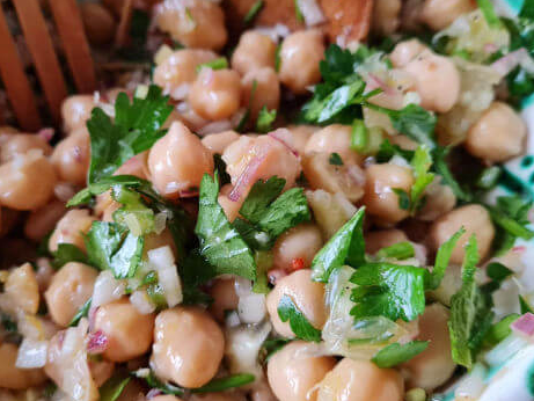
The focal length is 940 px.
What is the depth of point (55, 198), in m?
0.163
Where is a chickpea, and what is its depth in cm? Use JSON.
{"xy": [434, 351], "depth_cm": 13.0}
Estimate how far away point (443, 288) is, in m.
0.136
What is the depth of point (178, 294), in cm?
13.9
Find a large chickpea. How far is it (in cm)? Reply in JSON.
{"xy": [359, 400], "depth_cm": 12.4}
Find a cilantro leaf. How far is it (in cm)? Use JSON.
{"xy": [220, 235], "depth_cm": 13.7}
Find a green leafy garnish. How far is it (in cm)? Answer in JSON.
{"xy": [399, 354], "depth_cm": 12.7}
